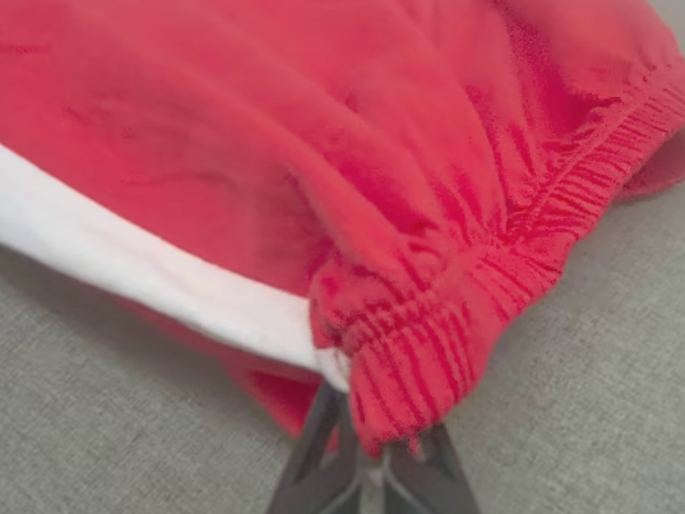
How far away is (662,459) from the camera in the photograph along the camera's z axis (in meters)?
0.15

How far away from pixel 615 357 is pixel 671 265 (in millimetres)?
44

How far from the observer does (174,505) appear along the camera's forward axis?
14.3 centimetres

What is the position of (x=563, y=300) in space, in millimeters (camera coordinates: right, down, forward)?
(64, 13, 181)

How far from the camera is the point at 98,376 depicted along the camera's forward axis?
166 millimetres

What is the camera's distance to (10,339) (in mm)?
175

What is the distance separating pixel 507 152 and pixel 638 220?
0.07 m

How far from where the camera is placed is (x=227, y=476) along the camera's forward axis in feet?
0.48

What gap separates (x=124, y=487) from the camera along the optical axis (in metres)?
0.15

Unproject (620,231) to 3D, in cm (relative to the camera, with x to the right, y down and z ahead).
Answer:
(9.0, -0.8, 20.2)

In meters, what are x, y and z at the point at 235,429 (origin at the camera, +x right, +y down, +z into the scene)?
(-0.027, 0.043, 0.155)

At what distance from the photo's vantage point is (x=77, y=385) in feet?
0.54

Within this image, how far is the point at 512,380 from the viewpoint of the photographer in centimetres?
16.3

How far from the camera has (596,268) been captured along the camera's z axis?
0.626 ft
